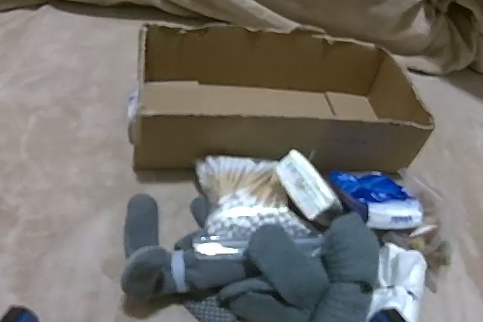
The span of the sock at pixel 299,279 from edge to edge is 28 millimeters.
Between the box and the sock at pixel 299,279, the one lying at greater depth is the box.
